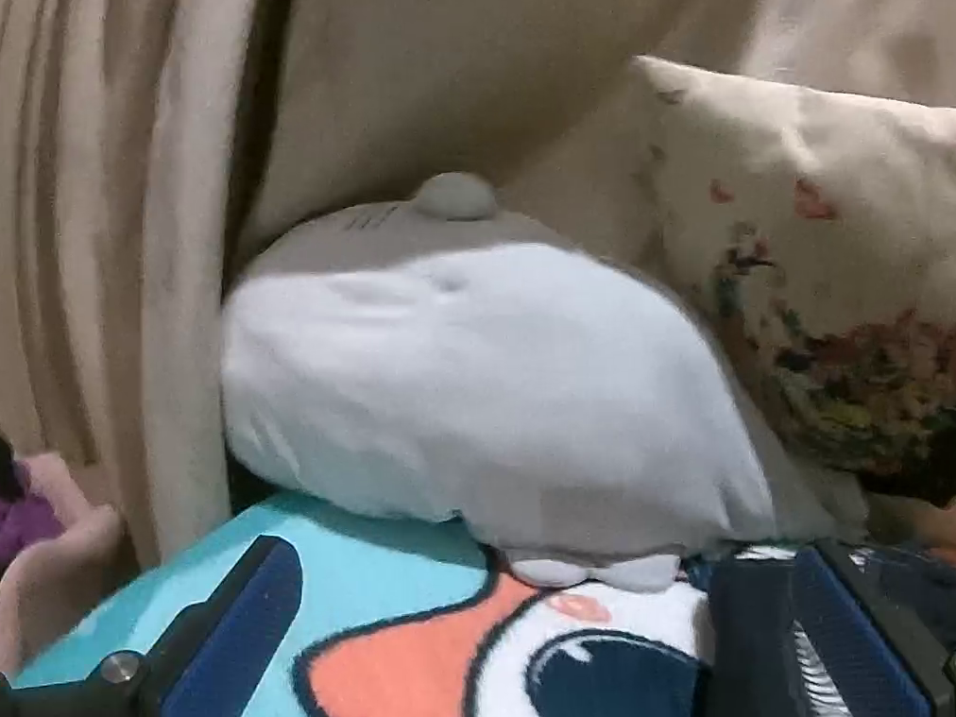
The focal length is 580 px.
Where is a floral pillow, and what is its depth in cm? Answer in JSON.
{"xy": [884, 321], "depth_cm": 28.5}
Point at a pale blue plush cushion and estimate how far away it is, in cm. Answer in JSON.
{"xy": [478, 397], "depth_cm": 30.8}
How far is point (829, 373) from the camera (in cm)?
31.4
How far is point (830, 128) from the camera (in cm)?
27.2
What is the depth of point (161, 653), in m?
0.065
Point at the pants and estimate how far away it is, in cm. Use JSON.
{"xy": [780, 699], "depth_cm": 19.3}
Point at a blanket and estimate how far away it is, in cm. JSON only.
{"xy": [402, 690], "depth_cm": 22.9}
